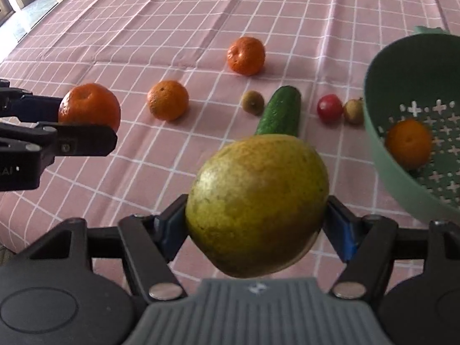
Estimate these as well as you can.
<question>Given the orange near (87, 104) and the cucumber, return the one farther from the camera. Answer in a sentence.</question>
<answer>My answer is the cucumber.</answer>
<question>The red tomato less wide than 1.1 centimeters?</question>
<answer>Nope.</answer>
